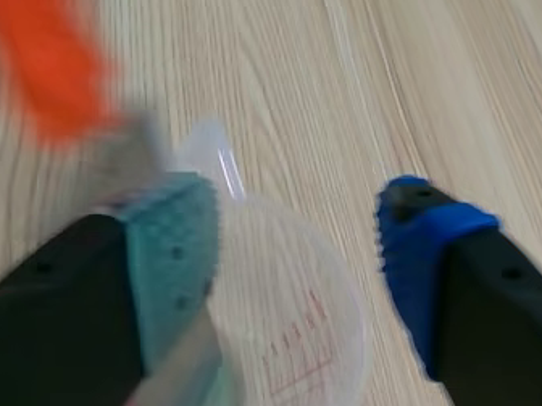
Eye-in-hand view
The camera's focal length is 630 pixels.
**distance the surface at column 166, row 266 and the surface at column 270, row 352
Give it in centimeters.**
18.3 centimetres.

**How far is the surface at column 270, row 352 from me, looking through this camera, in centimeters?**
27.5 centimetres.

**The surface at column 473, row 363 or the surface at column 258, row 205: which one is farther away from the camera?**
The surface at column 258, row 205.

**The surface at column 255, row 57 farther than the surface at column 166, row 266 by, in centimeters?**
26.3 centimetres.

